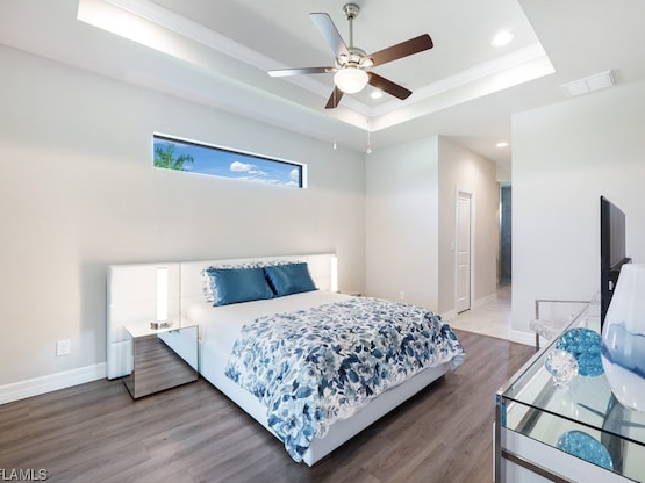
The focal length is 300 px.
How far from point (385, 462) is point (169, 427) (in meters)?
1.48

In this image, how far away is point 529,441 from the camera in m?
0.93

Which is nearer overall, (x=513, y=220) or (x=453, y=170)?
(x=513, y=220)

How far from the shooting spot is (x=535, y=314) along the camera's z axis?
3367mm

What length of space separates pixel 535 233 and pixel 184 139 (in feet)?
13.8

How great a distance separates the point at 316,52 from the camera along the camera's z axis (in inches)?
119

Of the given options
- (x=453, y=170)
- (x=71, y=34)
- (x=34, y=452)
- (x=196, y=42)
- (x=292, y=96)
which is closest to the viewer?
(x=34, y=452)

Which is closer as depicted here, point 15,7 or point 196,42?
point 15,7

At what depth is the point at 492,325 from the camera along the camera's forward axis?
14.0 feet

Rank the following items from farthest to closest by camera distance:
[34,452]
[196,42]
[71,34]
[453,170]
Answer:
[453,170]
[196,42]
[71,34]
[34,452]

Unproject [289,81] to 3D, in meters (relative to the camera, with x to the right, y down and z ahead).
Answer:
(-0.36, -1.81, 3.44)

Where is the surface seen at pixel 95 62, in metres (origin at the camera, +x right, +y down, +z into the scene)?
(-1.96, -1.56, 2.74)

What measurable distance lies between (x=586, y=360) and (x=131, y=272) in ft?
11.2

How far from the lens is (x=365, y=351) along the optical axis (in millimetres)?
2019

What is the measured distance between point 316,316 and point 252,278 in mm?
1125

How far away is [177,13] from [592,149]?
4.17 m

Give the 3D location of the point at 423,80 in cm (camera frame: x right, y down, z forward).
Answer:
(120, -190, 348)

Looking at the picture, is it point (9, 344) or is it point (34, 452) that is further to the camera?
point (9, 344)

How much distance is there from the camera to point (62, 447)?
6.52 feet

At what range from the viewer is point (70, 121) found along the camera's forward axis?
2814 millimetres

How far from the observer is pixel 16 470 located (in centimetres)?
180

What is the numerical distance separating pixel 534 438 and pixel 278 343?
1479 millimetres

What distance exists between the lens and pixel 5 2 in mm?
2113
